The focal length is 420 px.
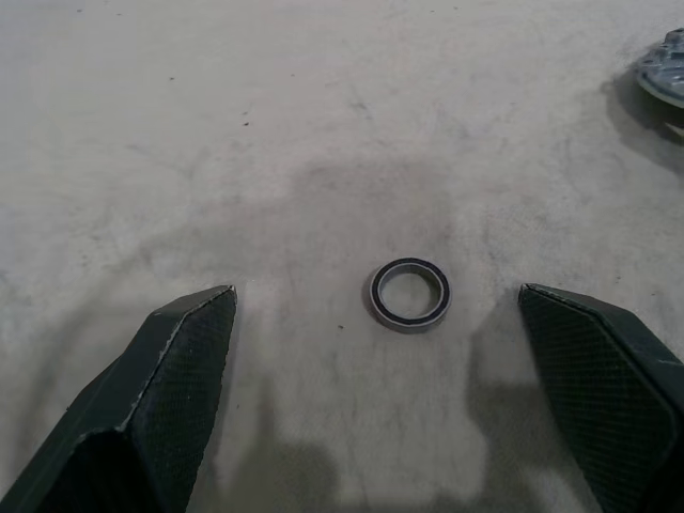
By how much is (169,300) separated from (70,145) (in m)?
0.089

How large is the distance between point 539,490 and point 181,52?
8.27 inches

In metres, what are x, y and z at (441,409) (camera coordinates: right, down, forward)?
(0.022, 0.034, 0.093)

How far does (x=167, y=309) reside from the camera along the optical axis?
0.266 feet

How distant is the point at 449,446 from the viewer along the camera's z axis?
0.089m

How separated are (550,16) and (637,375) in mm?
177

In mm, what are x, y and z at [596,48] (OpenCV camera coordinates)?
(101, -83, 166)

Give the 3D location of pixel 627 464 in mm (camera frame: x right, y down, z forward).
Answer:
(45, 33, 66)

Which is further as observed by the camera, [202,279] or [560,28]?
[560,28]

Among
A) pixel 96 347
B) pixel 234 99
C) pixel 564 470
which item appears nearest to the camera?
pixel 564 470

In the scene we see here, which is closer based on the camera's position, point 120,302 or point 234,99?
point 120,302

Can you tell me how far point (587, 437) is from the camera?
77 mm

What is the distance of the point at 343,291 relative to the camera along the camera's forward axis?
0.370ft

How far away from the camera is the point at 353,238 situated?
12.3 centimetres

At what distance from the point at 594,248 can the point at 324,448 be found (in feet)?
0.286

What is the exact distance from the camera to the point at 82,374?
0.106 metres

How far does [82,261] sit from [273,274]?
0.060m

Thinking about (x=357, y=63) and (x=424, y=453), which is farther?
(x=357, y=63)

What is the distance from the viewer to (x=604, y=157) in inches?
5.20

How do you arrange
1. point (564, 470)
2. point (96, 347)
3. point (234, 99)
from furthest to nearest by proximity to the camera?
point (234, 99) > point (96, 347) > point (564, 470)

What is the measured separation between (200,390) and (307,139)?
0.097 metres

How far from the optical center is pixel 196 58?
0.187 meters

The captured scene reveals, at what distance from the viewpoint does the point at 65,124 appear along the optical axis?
0.550 feet
